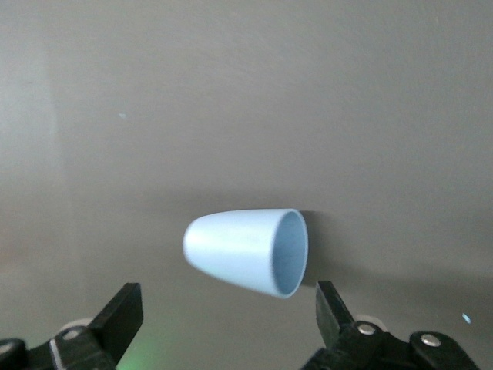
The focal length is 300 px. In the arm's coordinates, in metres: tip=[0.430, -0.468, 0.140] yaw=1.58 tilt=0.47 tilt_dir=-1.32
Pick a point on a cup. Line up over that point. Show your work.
Cup: at (254, 250)
Where the gripper would land: (300, 229)
Gap right in the image ≈ -0.023 m
Gap up in the image ≈ -0.005 m
Image right, in the arm's axes = (cos(yaw), sin(yaw)) = (cos(1.58), sin(1.58)) = (-0.009, 1.000)
Image up, in the arm's axes = (-sin(yaw), cos(yaw)) = (-1.000, -0.009)
Move = gap right × image right + gap up × image up = -0.023 × (-0.009, 1.000) + (-0.005) × (-1.000, -0.009) = (0.005, -0.023) m
Goal = tip + move = (0.430, -0.468) + (0.005, -0.023) = (0.435, -0.491) m
Distance to move = √(0.005² + (-0.023)²) = 0.024 m
Lined up to begin with (within 0.02 m)? 0.024 ≥ 0.02, so no
